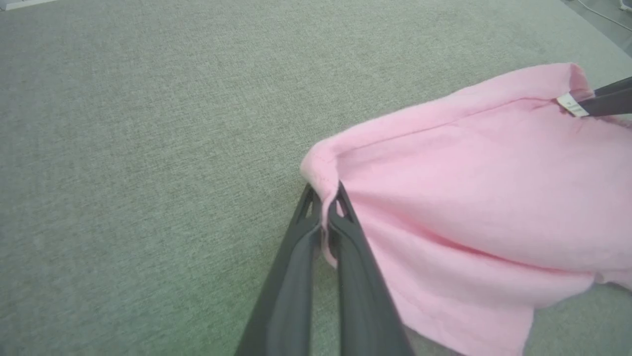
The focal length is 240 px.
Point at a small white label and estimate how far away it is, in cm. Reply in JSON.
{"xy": [567, 102], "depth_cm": 20.0}
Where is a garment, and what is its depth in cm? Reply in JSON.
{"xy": [486, 178], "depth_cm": 15.6}
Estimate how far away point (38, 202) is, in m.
0.111
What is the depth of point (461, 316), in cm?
12.5
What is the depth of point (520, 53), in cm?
24.8
